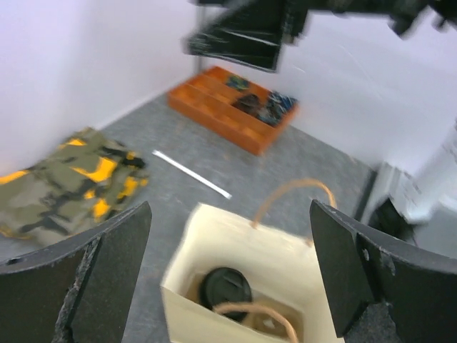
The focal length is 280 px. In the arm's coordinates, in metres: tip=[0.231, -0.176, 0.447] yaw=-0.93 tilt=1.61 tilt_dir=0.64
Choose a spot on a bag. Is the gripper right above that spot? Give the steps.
Bag: at (276, 261)
Going straight down, the gripper lands at: (206, 318)
Error right in the image ≈ 0.101 m
Error up in the image ≈ 0.090 m
Image right, in the arm's axes = (cos(yaw), sin(yaw)) = (cos(-0.93), sin(-0.93)) = (0.598, -0.802)
Image up, in the arm's axes = (-sin(yaw), cos(yaw)) = (0.802, 0.598)
Move = error right × image right + error up × image up = 0.101 × (0.598, -0.802) + 0.090 × (0.802, 0.598) = (0.133, -0.027) m
New position = tip + move = (0.231, -0.176) + (0.133, -0.027) = (0.364, -0.203) m
Distance to move = √(0.133² + (-0.027)²) = 0.136 m
Lined up (within 0.02 m)? 0.136 ≥ 0.02, so no
